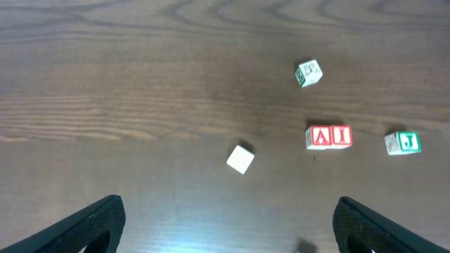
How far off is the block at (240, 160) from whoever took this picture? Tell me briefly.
Roughly 13.2 in from the viewpoint.
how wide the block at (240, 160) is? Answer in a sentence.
I'd put it at 1.2 in.
